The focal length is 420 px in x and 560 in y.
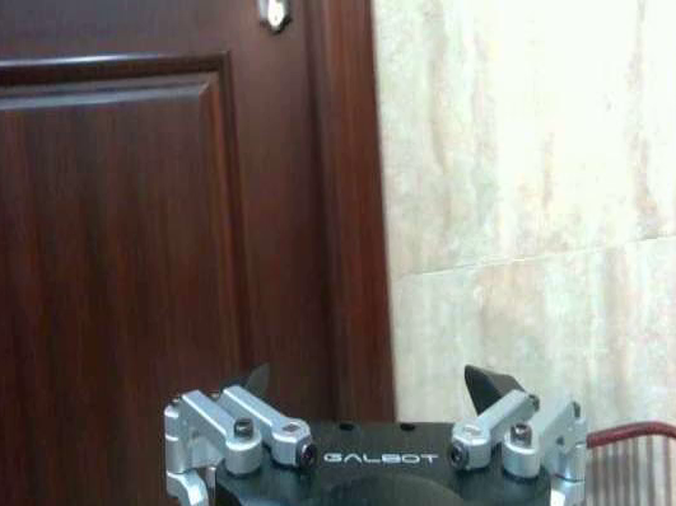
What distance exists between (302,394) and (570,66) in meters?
0.541

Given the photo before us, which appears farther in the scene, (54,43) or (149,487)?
(149,487)

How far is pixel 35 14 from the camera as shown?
0.578 m

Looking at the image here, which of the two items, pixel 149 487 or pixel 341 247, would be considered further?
pixel 149 487

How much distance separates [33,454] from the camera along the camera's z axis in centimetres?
63.1

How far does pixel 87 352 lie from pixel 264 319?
0.262 meters

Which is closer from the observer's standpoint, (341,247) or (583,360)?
(341,247)

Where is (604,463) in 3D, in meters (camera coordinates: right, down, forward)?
(0.401, 0.238, 0.621)

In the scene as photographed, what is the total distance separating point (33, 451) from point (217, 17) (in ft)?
1.824

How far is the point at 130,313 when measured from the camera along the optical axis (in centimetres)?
63.0

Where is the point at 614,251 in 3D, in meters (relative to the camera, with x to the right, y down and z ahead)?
(0.415, -0.002, 0.612)

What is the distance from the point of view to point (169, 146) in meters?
0.616

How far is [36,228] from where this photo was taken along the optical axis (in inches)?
23.69

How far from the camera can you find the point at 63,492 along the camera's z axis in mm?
642

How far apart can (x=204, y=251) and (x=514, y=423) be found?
0.560m

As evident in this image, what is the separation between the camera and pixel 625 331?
0.624 metres

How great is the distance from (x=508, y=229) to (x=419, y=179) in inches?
5.63

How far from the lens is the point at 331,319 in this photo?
590mm

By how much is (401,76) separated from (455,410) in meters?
0.359

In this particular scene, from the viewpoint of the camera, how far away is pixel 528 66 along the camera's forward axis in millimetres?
573

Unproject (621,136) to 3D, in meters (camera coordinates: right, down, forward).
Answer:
(0.421, -0.130, 0.601)
